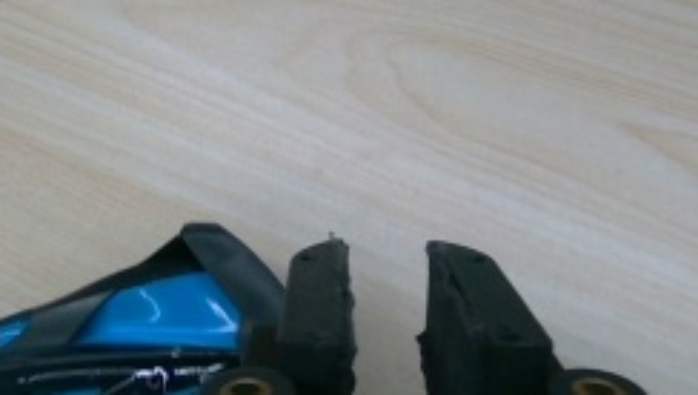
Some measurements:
- direct distance point 301,193–the car near 18,382: 0.087 m
- direct distance point 482,196–point 370,387: 0.059 m
- direct distance point 645,256–point 258,1: 0.137 m
- direct distance point 401,310–point 456,55: 0.081 m
- camera-to-point 301,193 distance: 0.169 m
- point 370,387 distance to camera: 0.143 m
- distance from camera to point 456,55: 0.189 m
- the car near 18,382 observed depth: 0.099 m
